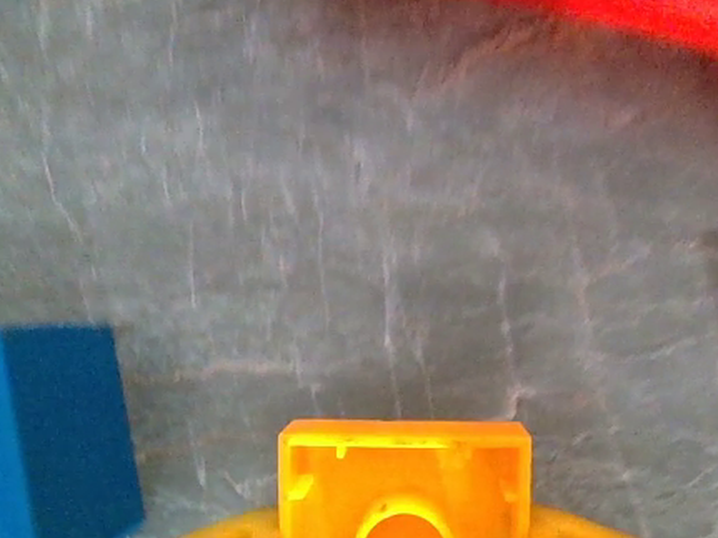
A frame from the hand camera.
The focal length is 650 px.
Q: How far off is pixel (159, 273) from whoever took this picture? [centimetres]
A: Approximately 12.7 centimeters.
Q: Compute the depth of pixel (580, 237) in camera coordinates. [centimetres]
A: Estimated at 11.7 centimeters.
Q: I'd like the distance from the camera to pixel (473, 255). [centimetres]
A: Close to 11.9 centimeters.
